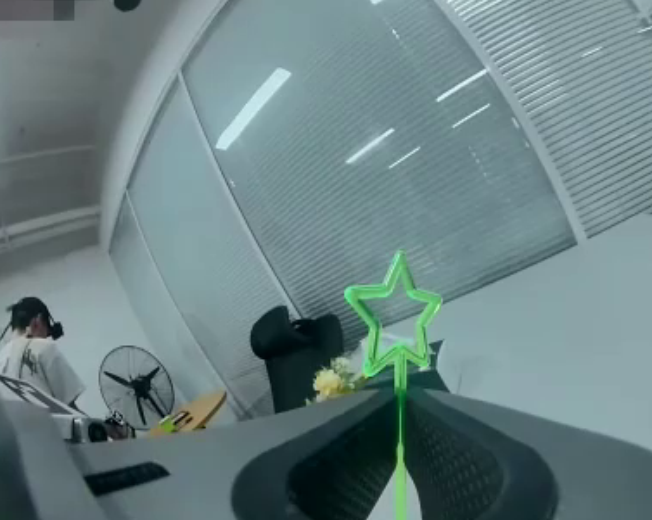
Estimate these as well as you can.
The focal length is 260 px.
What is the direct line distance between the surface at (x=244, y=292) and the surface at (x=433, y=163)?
105.6 cm
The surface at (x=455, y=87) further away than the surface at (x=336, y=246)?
No
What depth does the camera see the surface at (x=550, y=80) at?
43.8 cm
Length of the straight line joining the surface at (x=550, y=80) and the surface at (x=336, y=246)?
86.4 cm
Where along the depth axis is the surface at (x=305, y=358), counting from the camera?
93.6 cm
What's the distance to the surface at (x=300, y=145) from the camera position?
93.3 cm
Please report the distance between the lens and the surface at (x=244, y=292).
133.1 cm
